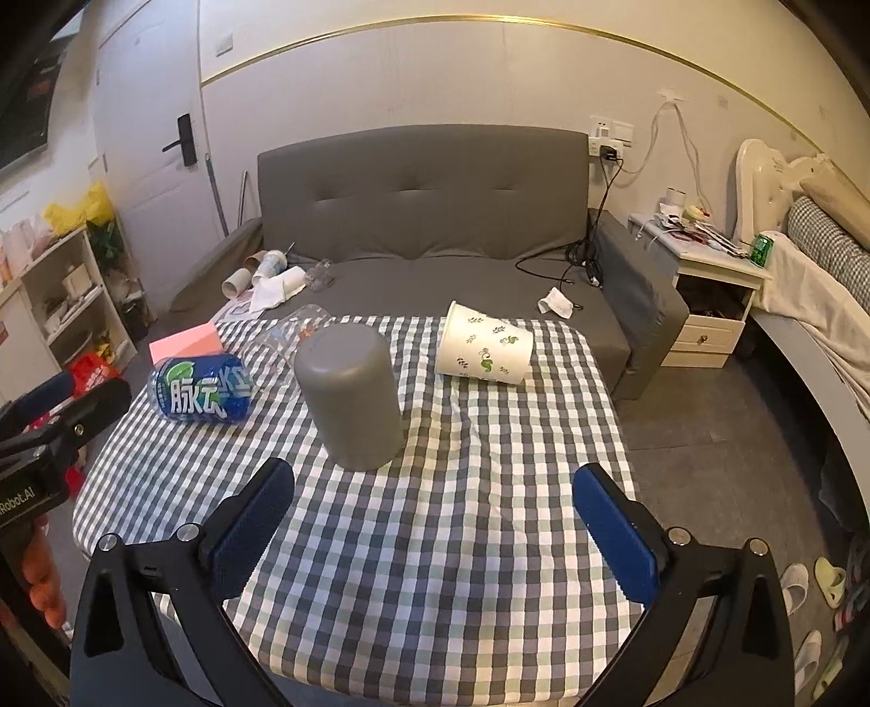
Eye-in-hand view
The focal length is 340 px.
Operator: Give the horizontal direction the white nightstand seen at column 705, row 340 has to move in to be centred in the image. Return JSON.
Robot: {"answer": "left"}
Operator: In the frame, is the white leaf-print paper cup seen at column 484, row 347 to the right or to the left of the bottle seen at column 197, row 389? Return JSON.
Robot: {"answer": "right"}
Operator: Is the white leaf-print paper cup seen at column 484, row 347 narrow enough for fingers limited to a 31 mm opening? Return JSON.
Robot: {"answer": false}
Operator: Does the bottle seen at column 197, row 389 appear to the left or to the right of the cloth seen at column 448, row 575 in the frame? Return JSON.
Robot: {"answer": "left"}
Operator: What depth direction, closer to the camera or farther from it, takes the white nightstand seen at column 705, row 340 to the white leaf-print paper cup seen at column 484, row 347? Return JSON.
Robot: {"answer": "closer"}
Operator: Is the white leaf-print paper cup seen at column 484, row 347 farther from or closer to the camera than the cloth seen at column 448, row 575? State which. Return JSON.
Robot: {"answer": "farther"}
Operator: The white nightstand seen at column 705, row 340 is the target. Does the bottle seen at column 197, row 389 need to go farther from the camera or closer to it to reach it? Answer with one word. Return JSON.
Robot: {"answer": "farther"}
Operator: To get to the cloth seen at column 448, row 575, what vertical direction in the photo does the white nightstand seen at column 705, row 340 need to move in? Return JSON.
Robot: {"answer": "down"}
